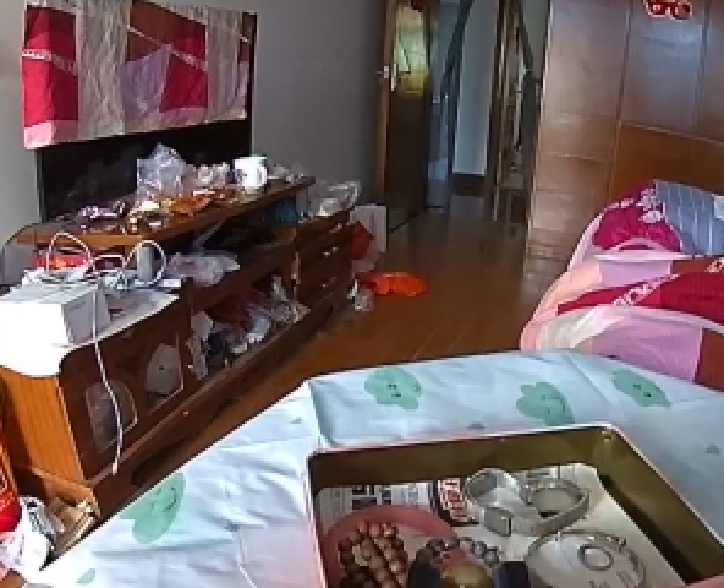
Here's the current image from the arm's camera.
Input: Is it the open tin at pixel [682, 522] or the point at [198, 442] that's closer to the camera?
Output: The open tin at pixel [682, 522]
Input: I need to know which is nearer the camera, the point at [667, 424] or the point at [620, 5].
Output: The point at [667, 424]
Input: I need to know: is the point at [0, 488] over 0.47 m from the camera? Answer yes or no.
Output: Yes
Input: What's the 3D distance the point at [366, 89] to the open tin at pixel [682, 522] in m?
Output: 3.07 m
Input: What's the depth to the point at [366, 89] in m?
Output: 3.09 m
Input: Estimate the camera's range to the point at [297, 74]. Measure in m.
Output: 2.44 m
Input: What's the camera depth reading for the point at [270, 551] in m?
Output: 0.30 m
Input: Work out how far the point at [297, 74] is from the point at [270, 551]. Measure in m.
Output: 2.40 m
